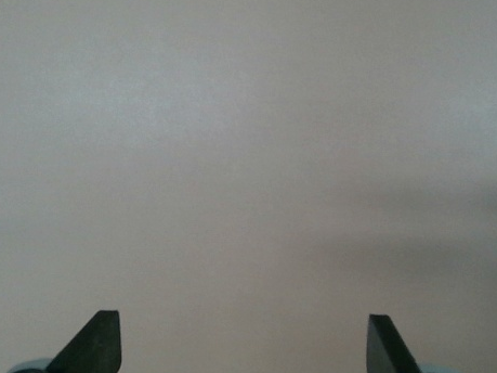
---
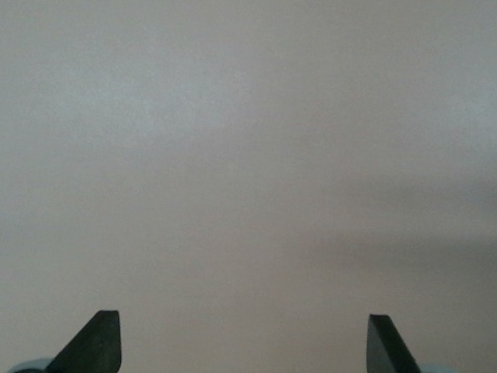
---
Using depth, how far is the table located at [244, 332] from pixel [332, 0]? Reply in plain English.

roughly 48.1cm

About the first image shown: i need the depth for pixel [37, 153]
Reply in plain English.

That's 61.7cm.

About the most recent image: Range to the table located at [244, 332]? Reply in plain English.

About 61.4cm from the camera.

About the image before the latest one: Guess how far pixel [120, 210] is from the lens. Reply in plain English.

It's 61.4cm away.

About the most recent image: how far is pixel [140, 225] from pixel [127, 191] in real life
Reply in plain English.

About 5.3cm apart.

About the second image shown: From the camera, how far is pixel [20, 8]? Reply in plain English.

59.5cm or so.

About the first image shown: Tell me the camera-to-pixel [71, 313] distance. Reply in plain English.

That's 63.7cm.

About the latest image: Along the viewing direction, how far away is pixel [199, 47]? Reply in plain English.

About 57.8cm.

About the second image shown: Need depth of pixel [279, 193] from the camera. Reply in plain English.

58.9cm from the camera.

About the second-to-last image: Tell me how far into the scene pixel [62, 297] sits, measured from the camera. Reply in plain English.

63.5cm or so.

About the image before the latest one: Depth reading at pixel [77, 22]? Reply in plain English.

Pixel [77, 22] sits about 59.3cm away.

